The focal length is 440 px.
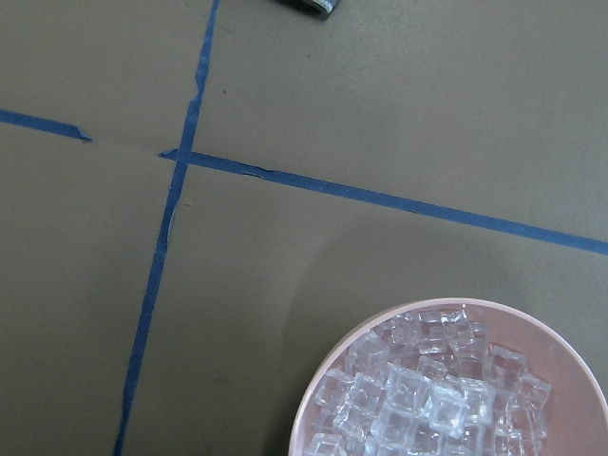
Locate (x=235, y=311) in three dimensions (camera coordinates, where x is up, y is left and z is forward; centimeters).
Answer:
(-6.9, 5.7, 35.8)

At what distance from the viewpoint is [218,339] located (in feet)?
1.174

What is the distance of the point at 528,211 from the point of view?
0.367 m

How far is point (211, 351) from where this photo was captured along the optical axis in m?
0.358

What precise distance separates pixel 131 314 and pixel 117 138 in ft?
0.470

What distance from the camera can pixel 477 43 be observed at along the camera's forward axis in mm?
366

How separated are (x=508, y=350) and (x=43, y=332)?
0.362m

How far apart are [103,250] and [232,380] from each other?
0.149m

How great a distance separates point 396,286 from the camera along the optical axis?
0.363 m

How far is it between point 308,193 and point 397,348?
0.139 metres

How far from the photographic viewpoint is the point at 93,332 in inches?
13.96

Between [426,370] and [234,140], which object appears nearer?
[426,370]

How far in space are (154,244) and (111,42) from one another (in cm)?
16.7

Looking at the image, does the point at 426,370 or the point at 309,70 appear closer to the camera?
the point at 426,370

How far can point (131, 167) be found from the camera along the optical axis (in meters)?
0.355

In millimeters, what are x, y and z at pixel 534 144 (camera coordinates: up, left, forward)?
(68, -192, 368)

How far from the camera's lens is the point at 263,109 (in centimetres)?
35.9

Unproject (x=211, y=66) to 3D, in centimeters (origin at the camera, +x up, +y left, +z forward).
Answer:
(13.0, 7.6, 35.8)

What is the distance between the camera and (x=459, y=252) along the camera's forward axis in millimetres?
365

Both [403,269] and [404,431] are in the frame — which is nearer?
[404,431]

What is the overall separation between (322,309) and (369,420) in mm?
93
